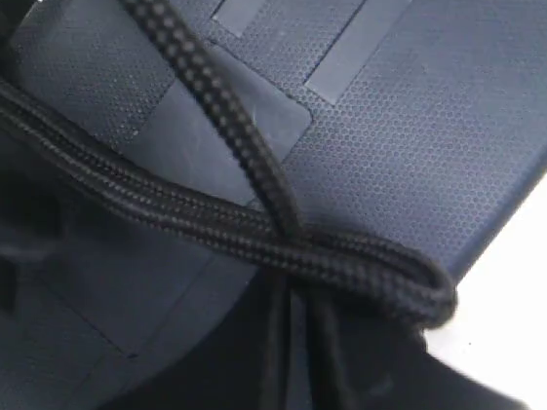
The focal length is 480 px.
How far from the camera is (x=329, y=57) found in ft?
0.47

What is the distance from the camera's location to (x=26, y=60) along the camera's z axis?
0.525ft

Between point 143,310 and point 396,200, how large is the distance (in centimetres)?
8.5

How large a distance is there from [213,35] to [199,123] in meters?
0.03

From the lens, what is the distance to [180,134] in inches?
5.94

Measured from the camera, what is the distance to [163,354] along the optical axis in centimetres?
15.2

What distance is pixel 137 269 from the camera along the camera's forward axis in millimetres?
154

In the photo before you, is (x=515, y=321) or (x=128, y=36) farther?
(x=515, y=321)

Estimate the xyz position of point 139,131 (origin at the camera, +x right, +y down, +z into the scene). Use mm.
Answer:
(-43, -23, 153)

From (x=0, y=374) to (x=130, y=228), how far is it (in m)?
0.06

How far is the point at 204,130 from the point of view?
0.15m

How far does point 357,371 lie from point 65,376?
12.3 centimetres

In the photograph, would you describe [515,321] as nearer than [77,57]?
No

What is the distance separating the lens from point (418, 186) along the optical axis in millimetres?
138

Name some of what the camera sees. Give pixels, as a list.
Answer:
- black cord (204,92)

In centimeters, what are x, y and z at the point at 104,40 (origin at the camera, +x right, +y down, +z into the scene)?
(-5.5, -5.4, 15.6)

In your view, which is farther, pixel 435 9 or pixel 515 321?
pixel 515 321

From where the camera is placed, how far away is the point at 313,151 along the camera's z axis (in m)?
0.14
